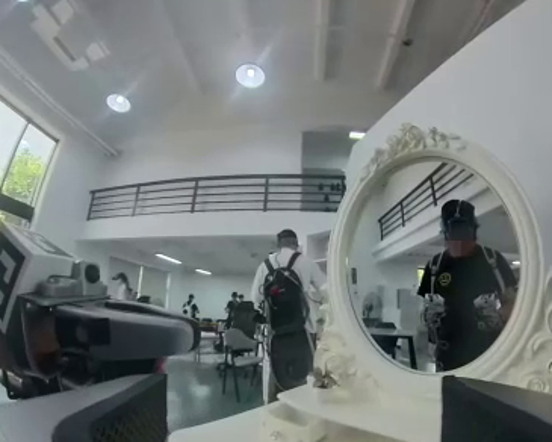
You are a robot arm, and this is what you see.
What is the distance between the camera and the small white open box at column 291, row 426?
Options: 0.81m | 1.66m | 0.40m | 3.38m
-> 0.40m
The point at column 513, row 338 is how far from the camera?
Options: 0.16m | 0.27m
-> 0.27m
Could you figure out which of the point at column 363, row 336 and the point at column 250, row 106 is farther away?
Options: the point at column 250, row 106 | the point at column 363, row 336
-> the point at column 250, row 106
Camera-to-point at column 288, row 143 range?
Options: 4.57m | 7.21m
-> 4.57m
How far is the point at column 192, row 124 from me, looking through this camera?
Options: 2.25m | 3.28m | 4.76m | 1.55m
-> 4.76m
